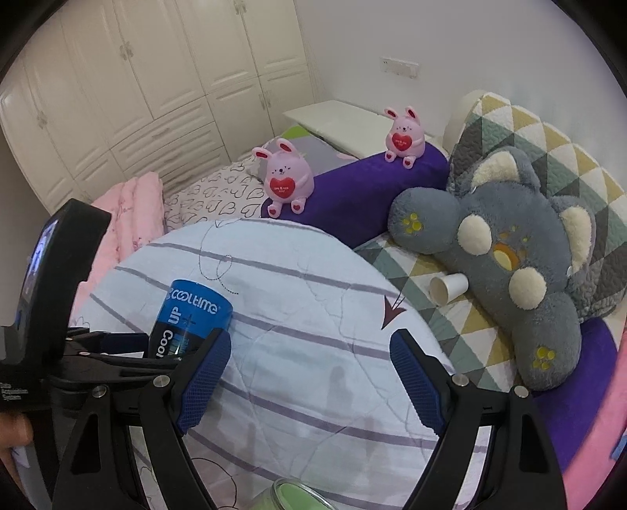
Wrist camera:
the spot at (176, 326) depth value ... 0.164 m
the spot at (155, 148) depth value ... 1.322 m
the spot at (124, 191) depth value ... 0.985 m
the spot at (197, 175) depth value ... 1.644 m
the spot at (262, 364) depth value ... 0.198 m
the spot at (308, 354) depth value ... 0.199 m
